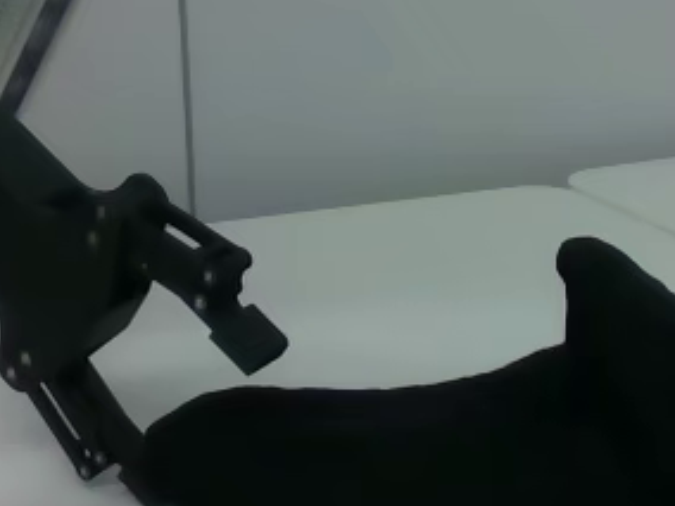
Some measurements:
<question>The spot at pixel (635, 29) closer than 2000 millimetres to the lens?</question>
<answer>yes</answer>
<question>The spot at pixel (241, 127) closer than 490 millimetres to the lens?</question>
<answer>no</answer>
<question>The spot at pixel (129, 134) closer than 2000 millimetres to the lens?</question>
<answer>yes</answer>
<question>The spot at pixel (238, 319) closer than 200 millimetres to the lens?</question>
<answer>no</answer>
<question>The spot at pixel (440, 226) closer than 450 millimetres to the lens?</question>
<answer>no</answer>
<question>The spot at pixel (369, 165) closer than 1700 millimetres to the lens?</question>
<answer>yes</answer>
